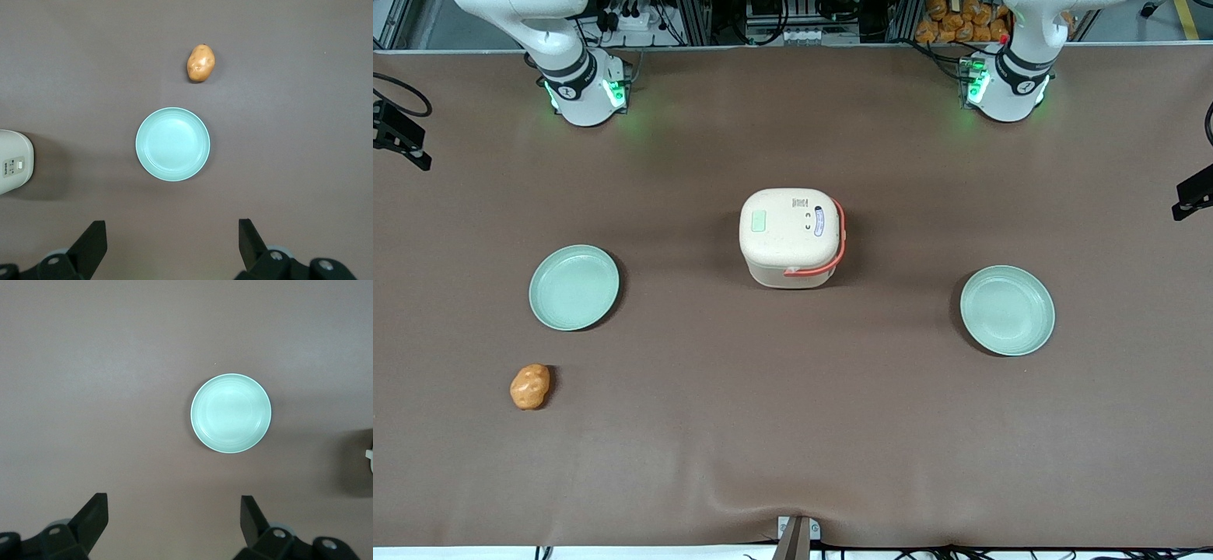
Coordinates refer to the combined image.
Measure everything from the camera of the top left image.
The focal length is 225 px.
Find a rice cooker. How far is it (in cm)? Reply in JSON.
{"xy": [14, 169], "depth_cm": 54.3}
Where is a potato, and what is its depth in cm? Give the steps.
Position in the image: (201, 63)
Opposite edges: (192, 80), (209, 46)
Apparent span = √((209 − 192)² + (80 − 46)²) = 38 px
Physical span ≈ 9.2 cm
Distance from the camera = focal length × physical span ÷ apparent span = 225 × 9.2 ÷ 38 = 54.5 cm
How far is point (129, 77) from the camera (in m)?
0.609
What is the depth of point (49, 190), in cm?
63.8
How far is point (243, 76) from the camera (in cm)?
60.6
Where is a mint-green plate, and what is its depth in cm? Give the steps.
Position in the image: (172, 145)
Opposite edges: (135, 145), (210, 145)
Apparent span = 210 − 135 = 75 px
Physical span ≈ 19.8 cm
Distance from the camera = focal length × physical span ÷ apparent span = 225 × 19.8 ÷ 75 = 59.4 cm
